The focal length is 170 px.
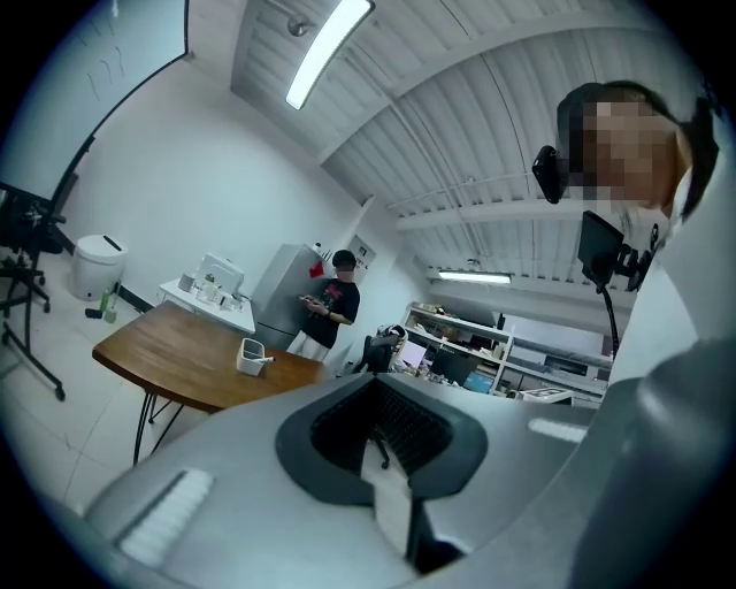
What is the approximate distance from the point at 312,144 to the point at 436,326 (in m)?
4.08

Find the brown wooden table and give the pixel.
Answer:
(174, 352)

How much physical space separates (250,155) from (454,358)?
3791 mm

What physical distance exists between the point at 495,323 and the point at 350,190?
4.42 m

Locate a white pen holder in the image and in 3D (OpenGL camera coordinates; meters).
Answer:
[247,354], at (-0.490, -0.254, -0.589)

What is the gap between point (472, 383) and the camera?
1.82 metres

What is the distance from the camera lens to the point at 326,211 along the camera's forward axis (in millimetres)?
2259

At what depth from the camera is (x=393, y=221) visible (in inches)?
111.48

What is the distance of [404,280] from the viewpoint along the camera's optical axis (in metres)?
3.53

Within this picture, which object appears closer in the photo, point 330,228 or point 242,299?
point 242,299

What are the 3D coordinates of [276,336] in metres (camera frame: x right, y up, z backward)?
(-0.909, -0.436, -1.540)

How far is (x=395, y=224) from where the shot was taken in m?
2.85

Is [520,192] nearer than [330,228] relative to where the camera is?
Yes

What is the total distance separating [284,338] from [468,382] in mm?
2226

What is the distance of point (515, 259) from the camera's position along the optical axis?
2223 mm

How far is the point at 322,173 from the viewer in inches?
84.36

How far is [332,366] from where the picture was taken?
8.262 ft

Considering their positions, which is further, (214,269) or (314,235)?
(314,235)

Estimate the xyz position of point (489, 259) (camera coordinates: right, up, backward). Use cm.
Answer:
(203.4, 55.2, -260.9)
